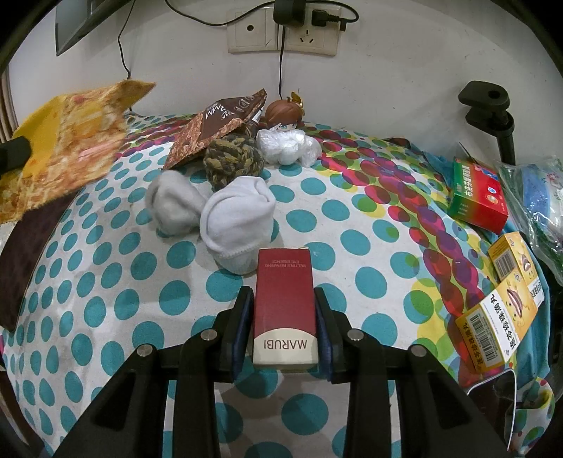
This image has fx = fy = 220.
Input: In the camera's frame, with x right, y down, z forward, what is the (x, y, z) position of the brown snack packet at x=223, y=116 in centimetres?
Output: (-5.8, -12.4, 18.8)
